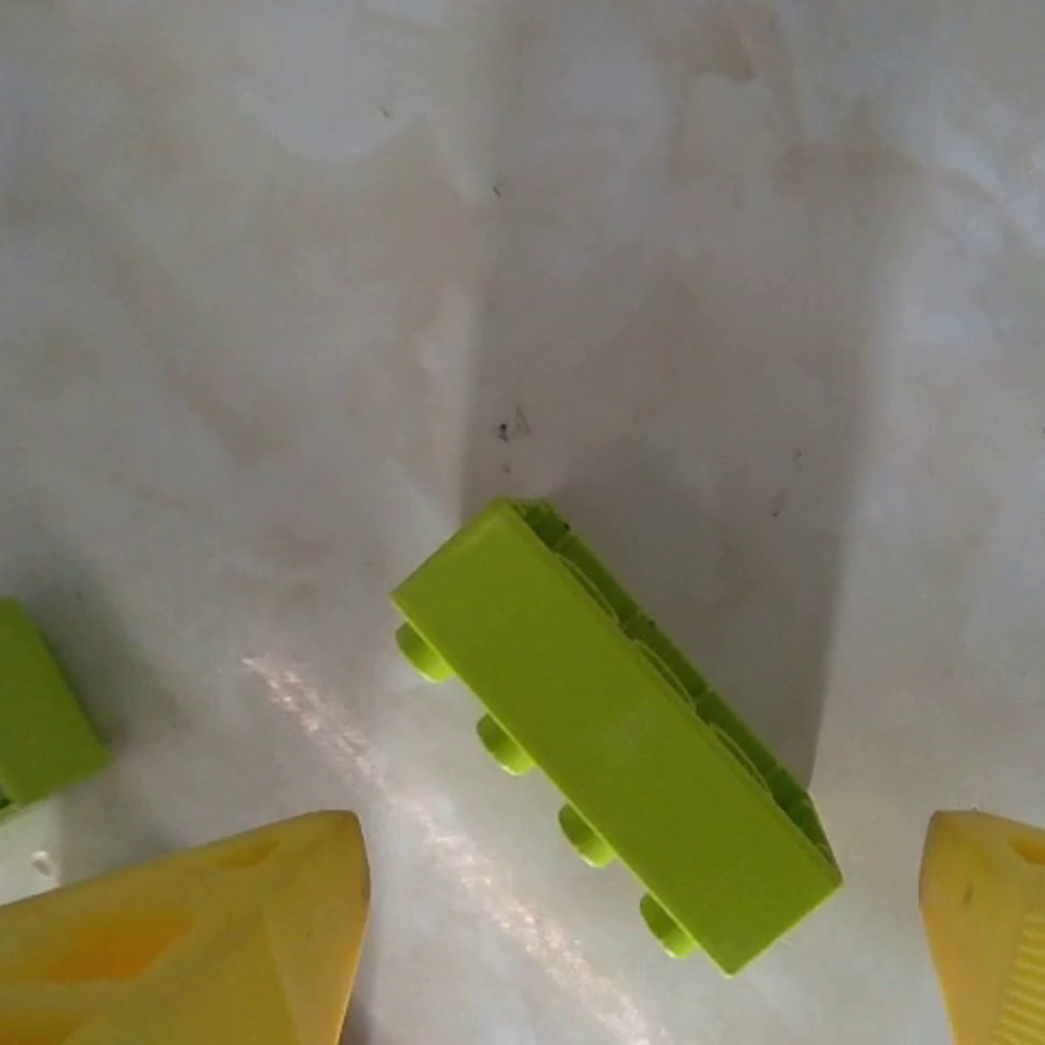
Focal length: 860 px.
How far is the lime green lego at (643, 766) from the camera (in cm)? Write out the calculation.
Physical size: about 6.3 cm
Edges: (446, 545), (789, 930)
Size in pixels = sqrt((789 - 446)^2 + (930 - 545)^2) = 516 px
Depth = focal length * physical size / size in pixels = 860 * 6.3 / 516 = 10.5 cm
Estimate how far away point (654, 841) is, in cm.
10.4
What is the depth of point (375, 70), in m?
0.135
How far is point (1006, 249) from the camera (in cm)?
13.0
